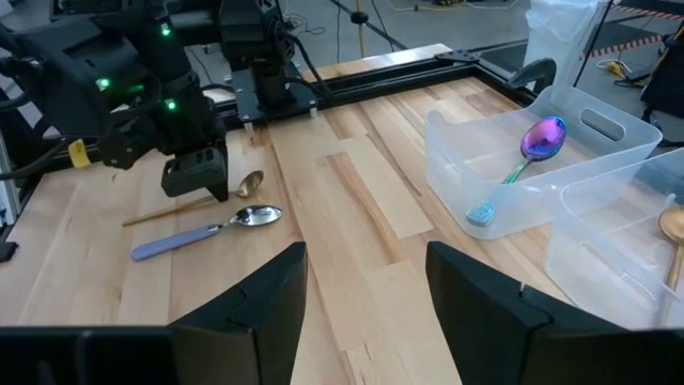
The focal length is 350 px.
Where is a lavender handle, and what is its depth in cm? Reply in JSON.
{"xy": [155, 247], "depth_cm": 36.9}
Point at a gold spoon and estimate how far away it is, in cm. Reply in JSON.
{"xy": [250, 183], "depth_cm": 42.3}
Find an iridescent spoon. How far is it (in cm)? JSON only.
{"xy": [542, 140], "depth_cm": 40.2}
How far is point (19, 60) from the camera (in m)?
0.236
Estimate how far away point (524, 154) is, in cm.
42.1
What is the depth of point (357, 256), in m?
0.346
